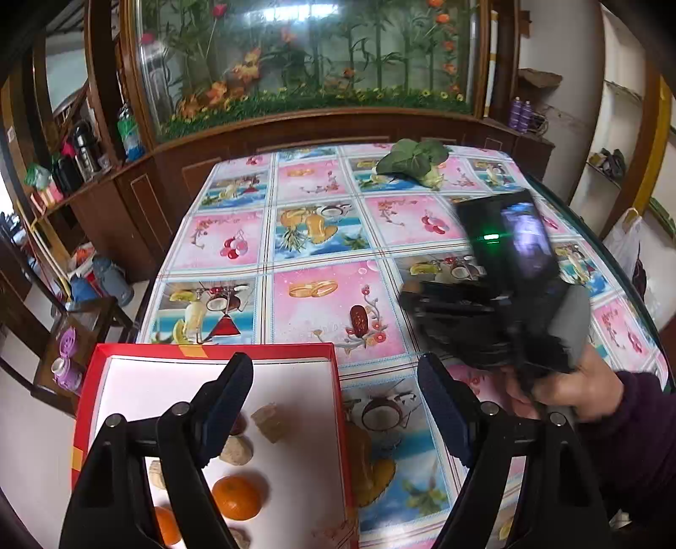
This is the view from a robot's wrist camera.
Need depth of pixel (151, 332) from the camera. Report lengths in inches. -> 9.4 in
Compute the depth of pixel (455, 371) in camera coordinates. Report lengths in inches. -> 8.5 in
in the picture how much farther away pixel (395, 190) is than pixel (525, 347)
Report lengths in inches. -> 12.4 in
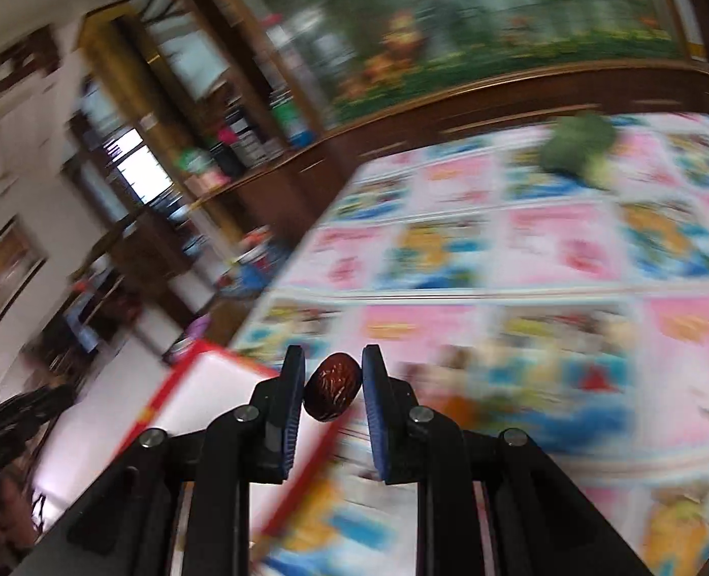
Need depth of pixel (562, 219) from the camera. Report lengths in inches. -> 11.3 in
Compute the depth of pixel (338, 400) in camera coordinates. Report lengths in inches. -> 4.4 in
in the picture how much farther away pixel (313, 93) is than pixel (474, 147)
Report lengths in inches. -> 31.8 in
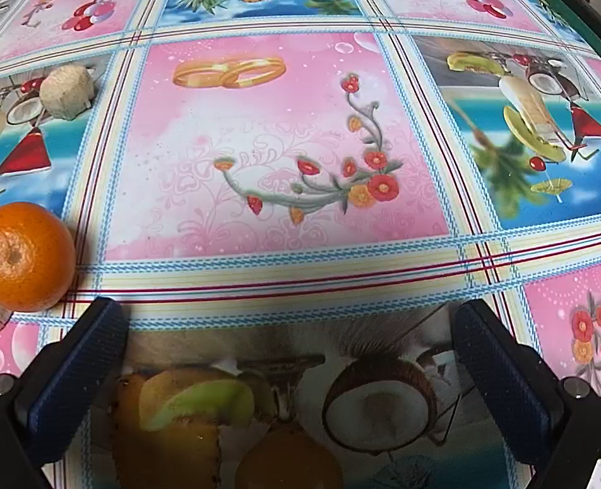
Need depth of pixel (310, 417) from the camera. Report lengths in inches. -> 4.0 in
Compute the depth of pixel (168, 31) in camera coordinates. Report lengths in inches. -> 7.4 in
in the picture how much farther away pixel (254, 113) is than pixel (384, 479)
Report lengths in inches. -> 2.5 in
